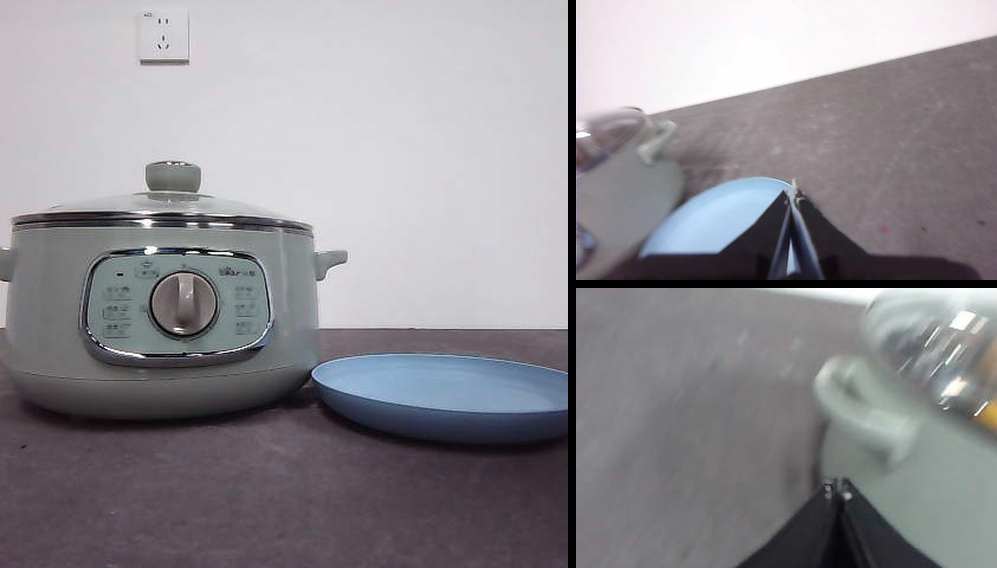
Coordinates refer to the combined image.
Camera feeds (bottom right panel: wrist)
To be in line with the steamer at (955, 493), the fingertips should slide 6 cm right.
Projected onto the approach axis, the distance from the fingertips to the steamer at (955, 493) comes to 12 cm.
